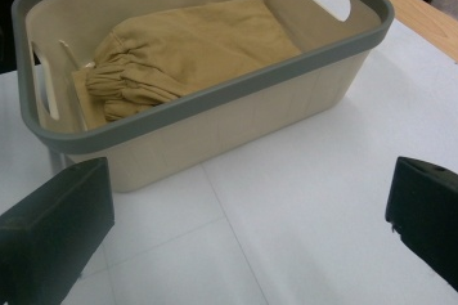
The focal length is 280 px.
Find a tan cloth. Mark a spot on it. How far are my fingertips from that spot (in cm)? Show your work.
Where the fingertips would meet: at (245, 166), depth ≈ 11.2 cm
Tan cloth: at (171, 52), depth ≈ 25.0 cm
Forward = object depth - fingertip depth = 25.0 - 11.2 = 13.8 cm
Right of the fingertips ≈ -5.5 cm
Down from the fingertips ≈ -9.5 cm
Total distance = √(forward² + right² + down²) = √(13.8² + (-5.5)² + (-9.5)²) = 17.6 cm
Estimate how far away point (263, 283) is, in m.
0.190
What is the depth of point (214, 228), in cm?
21.1
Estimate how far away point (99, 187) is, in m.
0.081
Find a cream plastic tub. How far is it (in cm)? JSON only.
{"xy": [162, 140], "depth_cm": 18.6}
